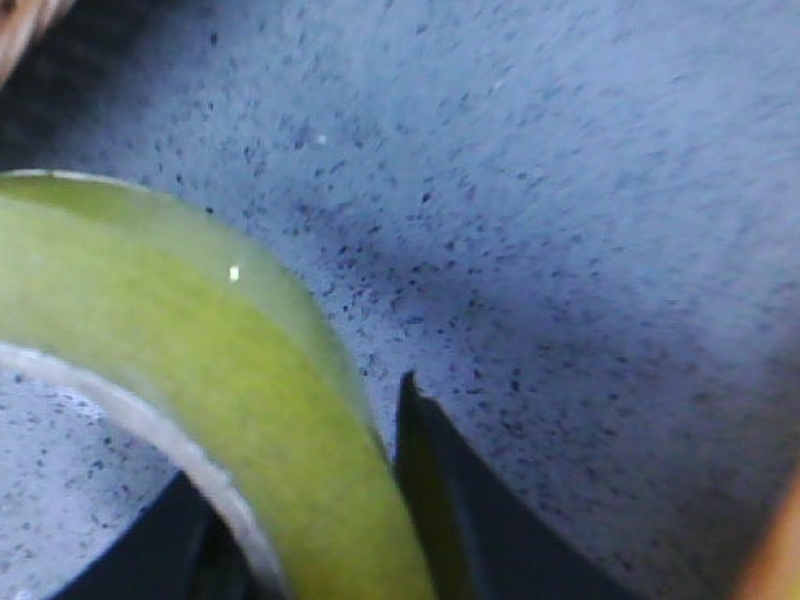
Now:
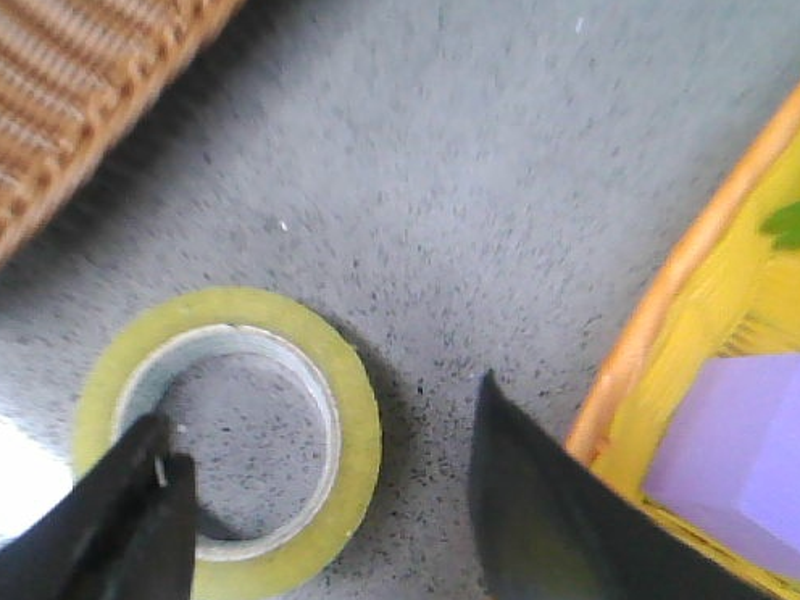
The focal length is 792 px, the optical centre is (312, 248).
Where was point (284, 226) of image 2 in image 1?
[323, 140]
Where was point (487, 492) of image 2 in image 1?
on the gripper
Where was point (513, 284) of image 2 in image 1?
[661, 234]
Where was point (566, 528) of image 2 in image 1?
on the gripper
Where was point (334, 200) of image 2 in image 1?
[397, 104]
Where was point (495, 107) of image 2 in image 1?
out of view
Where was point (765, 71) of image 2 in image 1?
out of view
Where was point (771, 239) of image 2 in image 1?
out of view
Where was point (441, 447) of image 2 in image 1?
[543, 470]
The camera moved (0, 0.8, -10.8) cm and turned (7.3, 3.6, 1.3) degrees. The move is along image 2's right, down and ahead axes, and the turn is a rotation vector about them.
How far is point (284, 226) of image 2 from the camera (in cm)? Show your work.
Same point in image 1: (323, 140)
Lens distortion: small
Corrected for the turn = (323, 140) rotated by (-7.3, -3.6, -1.3) degrees = (272, 242)
Disparity in y = 242 - 226 = 16 px
Pixels from centre = 242 - 248 = -6 px
Depth = (focal length * move down - pixels from centre * move ahead) / disparity = (792 * 0.8 - (-6) * (-10.8)) / 16 = (633.6 - 64.8) / 16 = 568.8 / 16 = 35.5 cm
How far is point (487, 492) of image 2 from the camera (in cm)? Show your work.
Same point in image 1: it moves with the camera, so can't triangulate
Estimated depth: about 10.6 cm
